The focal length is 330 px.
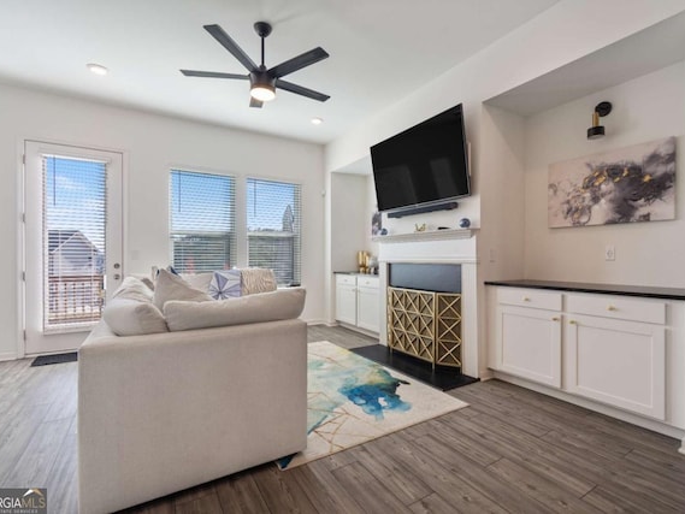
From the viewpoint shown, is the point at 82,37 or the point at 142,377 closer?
the point at 142,377

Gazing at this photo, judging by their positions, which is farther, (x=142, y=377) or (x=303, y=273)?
(x=303, y=273)

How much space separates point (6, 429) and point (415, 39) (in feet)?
13.4

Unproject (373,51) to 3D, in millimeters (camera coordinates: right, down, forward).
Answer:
(285, -1829, 2962)

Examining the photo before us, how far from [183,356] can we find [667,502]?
2311 mm

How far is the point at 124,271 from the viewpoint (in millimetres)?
4216

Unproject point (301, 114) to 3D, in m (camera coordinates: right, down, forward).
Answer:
(-0.52, -1.83, 4.33)

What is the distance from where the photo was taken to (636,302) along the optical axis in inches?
81.2

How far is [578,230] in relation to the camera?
2.90m

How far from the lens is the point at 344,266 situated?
5.43m

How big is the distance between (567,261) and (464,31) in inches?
86.0

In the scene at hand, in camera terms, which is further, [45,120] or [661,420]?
[45,120]

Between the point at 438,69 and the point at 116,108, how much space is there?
3.82 metres

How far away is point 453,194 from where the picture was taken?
10.4ft

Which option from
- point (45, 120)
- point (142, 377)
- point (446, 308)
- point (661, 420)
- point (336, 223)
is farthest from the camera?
point (336, 223)

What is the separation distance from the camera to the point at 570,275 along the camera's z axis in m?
2.97

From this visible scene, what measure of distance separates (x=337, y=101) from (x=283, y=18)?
1.46 meters

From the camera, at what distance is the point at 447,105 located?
10.9 ft

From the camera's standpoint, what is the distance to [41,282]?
3.88 meters

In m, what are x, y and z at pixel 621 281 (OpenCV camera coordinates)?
(2.26, 0.19, 2.61)

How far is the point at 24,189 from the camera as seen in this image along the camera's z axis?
3797 millimetres

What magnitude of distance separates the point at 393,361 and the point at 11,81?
16.2 feet

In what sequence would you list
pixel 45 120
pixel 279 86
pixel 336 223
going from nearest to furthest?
pixel 279 86
pixel 45 120
pixel 336 223
